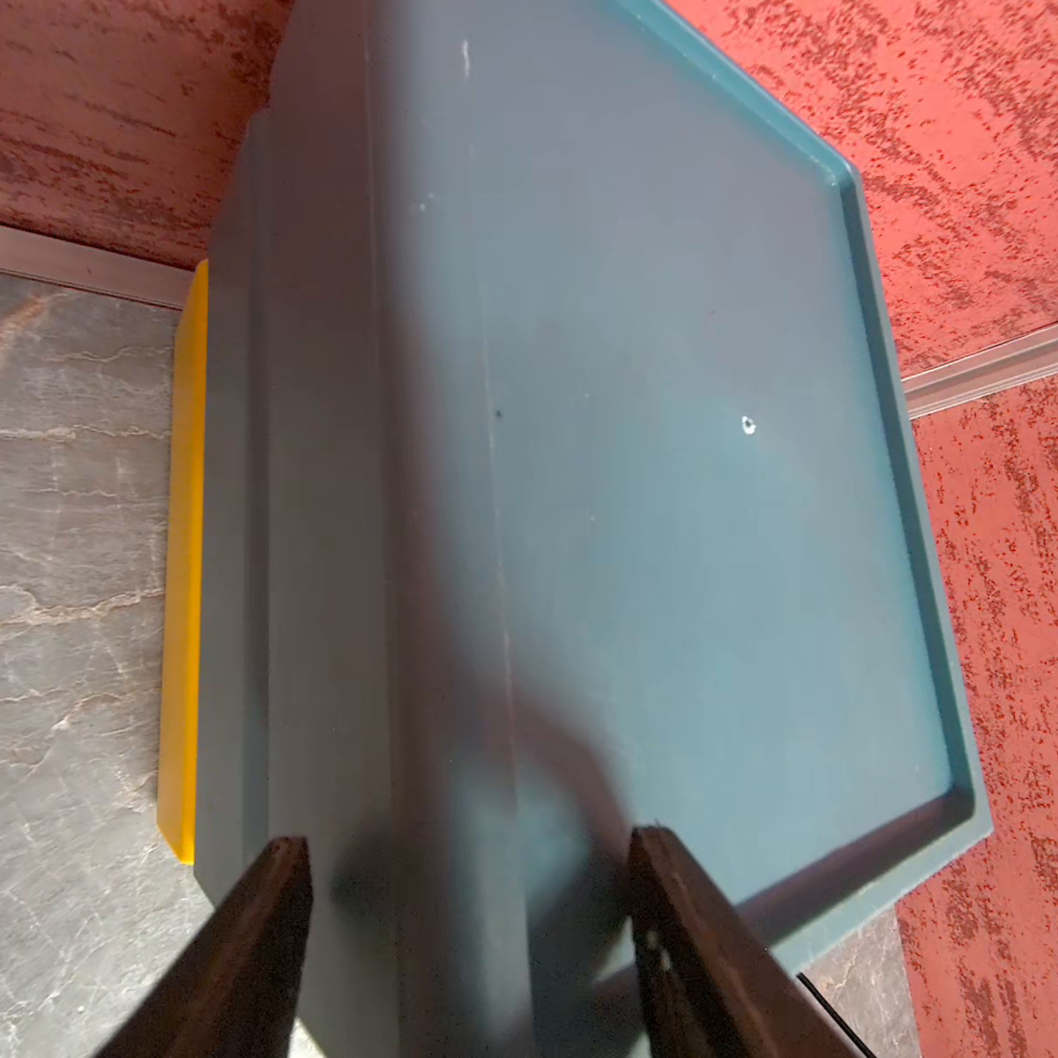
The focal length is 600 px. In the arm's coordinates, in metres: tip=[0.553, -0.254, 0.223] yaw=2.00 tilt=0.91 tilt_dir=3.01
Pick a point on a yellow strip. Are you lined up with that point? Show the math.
Yellow strip: at (179, 707)
Where the gripper would land if lowered straight down: (470, 860)
Gap right in the picture ≈ -0.020 m
Gap up in the picture ≈ 0.021 m
Picture right, in the arm's axes = (cos(yaw), sin(yaw)) = (cos(2.00), sin(2.00)) = (-0.416, 0.909)
Picture up, in the arm's axes = (-sin(yaw), cos(yaw)) = (-0.909, -0.416)
Move = gap right * picture right + gap up * picture up = -0.020 * (-0.416, 0.909) + 0.021 * (-0.909, -0.416) = (-0.011, -0.027) m
Goal = tip + move = (0.553, -0.254) + (-0.011, -0.027) = (0.542, -0.281) m
Length of the move = sqrt((-0.011)^2 + (-0.027)^2) = 0.029 m
Lined up (within 0.02 m)? 0.029 >= 0.02, so no
